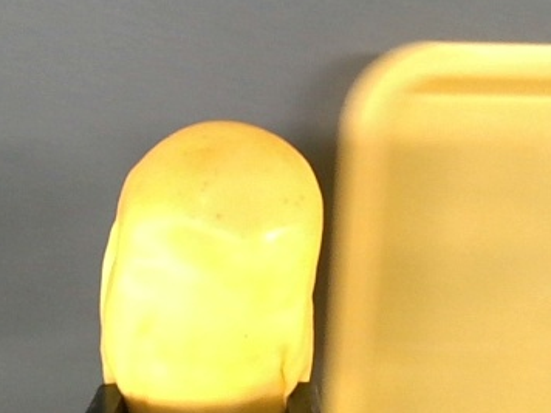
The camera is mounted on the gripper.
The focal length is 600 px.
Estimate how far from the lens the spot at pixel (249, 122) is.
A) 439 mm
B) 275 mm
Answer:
B
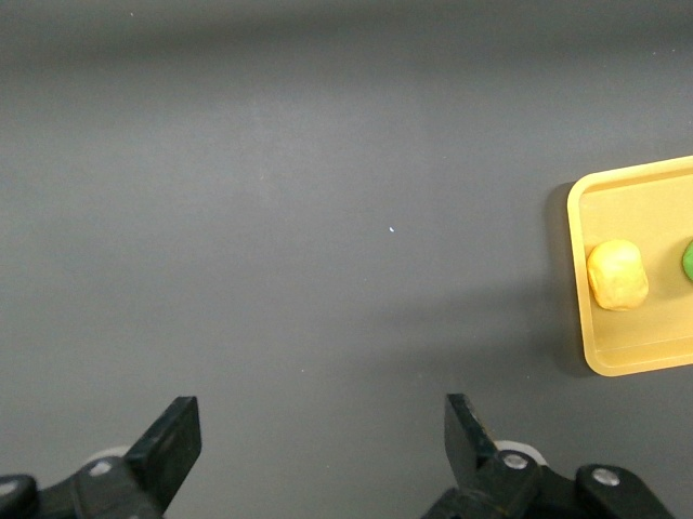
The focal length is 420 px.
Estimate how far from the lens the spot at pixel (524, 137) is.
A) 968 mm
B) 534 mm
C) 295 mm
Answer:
B
